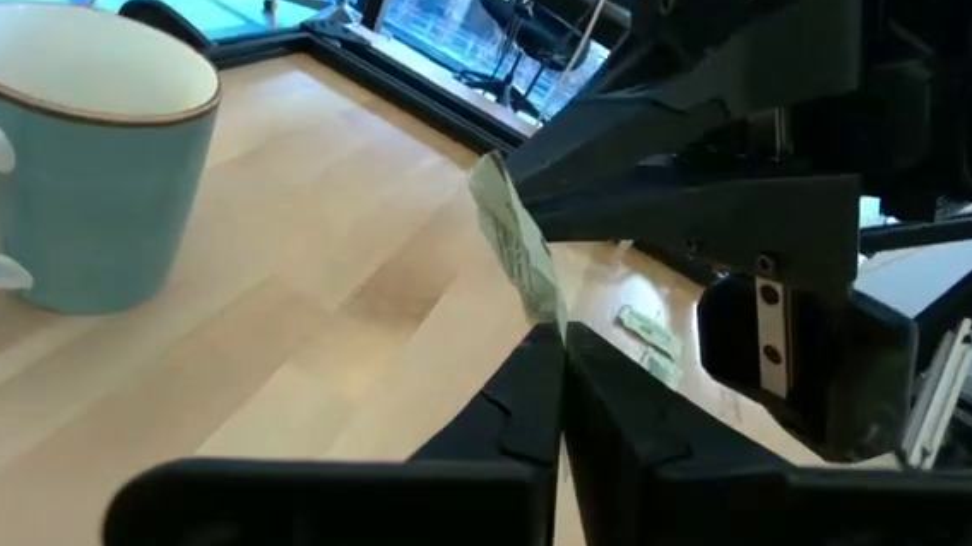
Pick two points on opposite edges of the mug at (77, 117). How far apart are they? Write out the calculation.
True span ≈ 14.1 cm
Opposite edges: (74, 312), (80, 8)
Span in pixels = √((80 − 74)² + (312 − 8)²) = 304 px
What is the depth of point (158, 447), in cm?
23.7
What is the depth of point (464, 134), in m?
0.61
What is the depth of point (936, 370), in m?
0.53
